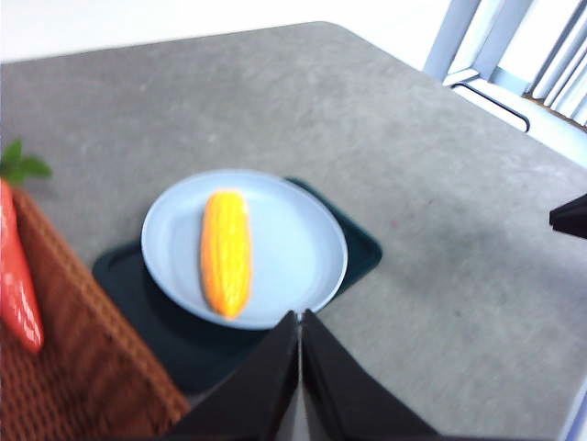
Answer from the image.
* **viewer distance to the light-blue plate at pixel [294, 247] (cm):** 45.4
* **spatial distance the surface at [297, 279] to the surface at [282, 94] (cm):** 39.6
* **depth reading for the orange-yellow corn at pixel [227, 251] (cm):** 38.0
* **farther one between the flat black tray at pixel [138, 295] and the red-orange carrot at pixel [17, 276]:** flat black tray
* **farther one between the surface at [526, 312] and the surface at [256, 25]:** surface at [256, 25]
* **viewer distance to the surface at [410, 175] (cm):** 62.2
